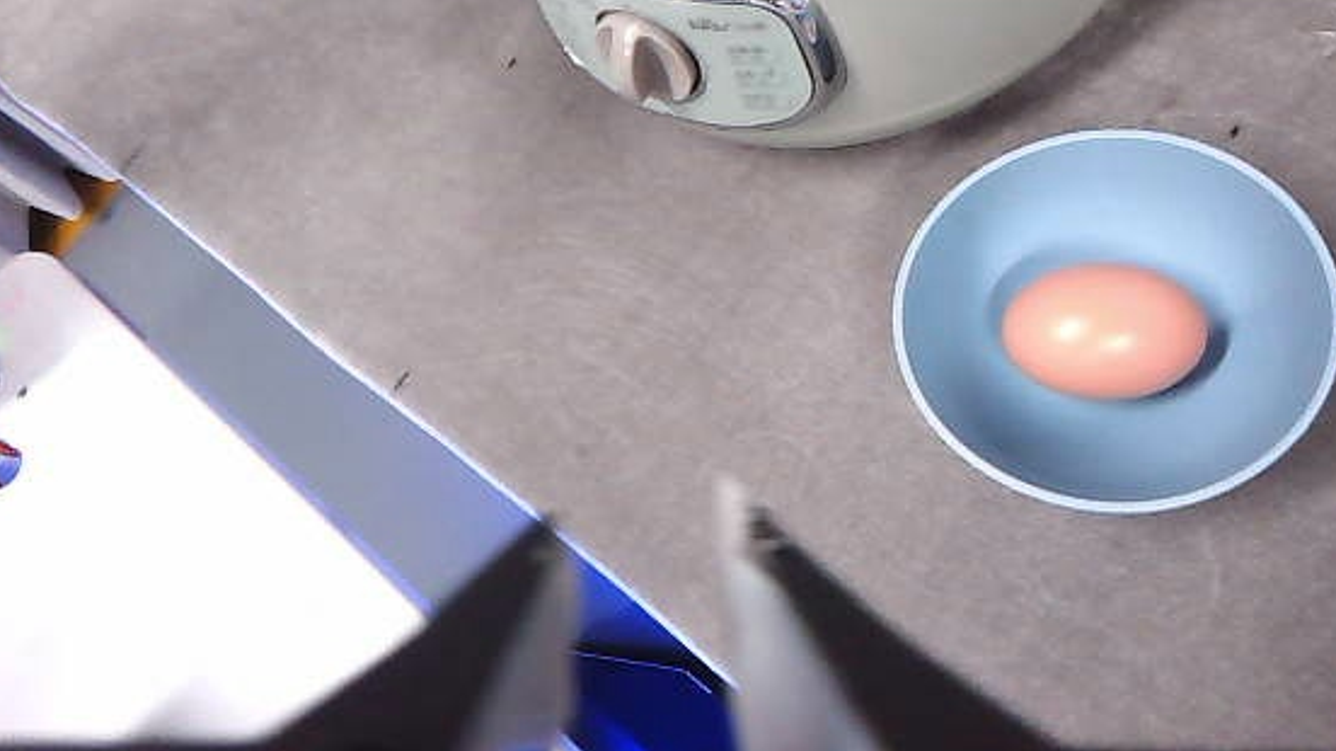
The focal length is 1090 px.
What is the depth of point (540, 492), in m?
0.415
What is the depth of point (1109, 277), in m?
0.344
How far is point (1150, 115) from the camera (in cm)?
39.7
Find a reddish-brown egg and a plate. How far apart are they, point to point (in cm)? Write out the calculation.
Reddish-brown egg: pixel (1104, 330), depth ≈ 33.3 cm
Plate: pixel (1267, 231), depth ≈ 32.5 cm
Difference in the image plane ≈ 5.4 cm
Depth difference = 33.3 - 32.5 = 0.8 cm
Straight-line distance = √(difference in the image plane² + depth difference²) = √(5.4² + 0.8²) = 5.5 cm
